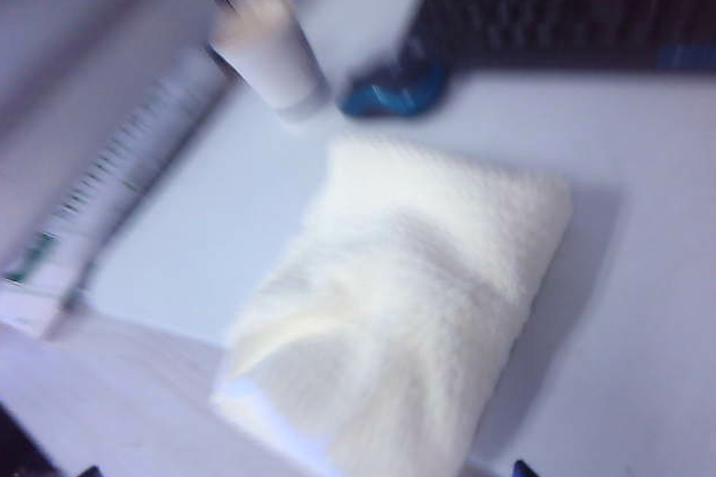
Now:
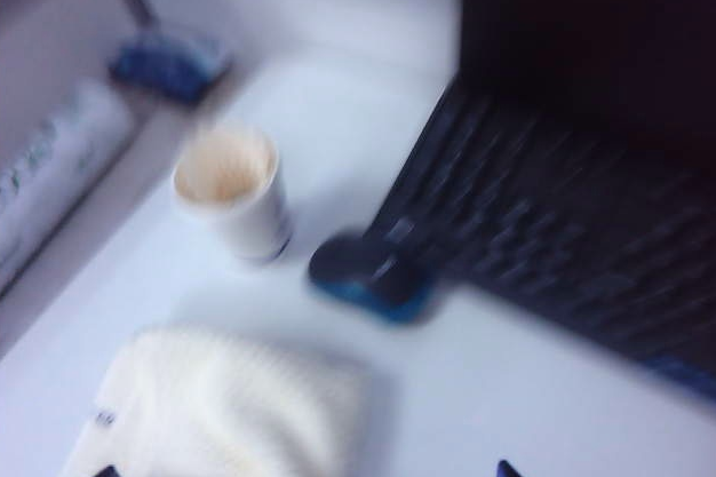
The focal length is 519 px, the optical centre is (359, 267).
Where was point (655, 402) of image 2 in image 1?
[677, 102]
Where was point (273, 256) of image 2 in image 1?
[311, 104]
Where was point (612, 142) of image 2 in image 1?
out of view
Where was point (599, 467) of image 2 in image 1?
[614, 173]
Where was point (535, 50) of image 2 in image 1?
out of view
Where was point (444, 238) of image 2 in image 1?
[448, 31]
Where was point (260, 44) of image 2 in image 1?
out of view
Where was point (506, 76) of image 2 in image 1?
out of view
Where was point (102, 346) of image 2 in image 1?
[189, 204]
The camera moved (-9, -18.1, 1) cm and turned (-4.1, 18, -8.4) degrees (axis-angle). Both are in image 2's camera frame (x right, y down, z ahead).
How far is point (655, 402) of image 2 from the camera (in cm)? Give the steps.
In image 1: (677, 102)
Lens distortion: small
With the camera's turn undone = (677, 102) rotated by (4.1, -18, 8.4) degrees = (508, 117)
Disparity in y = 117 - 402 = -285 px
Pixels from centre = 117 - 267 = -150 px
Depth = (focal length × move down - pixels from centre × move ahead) / disparity = (519 × (-18.1) - (-150) × 1) / (-285) = (-9393.9 - (-150)) / (-285) = -9243.9 / (-285) = 32.4 cm
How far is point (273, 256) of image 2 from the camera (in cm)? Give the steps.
In image 1: (311, 104)
Lens distortion: small
With the camera's turn undone = (311, 104) rotated by (4.1, -18, 8.4) degrees = (163, 29)
Disparity in y = 29 - 256 = -227 px
Pixels from centre = 29 - 267 = -238 px
Depth = (focal length × move down - pixels from centre × move ahead) / disparity = (519 × (-18.1) - (-238) × 1) / (-227) = (-9393.9 - (-238)) / (-227) = -9155.9 / (-227) = 40.3 cm
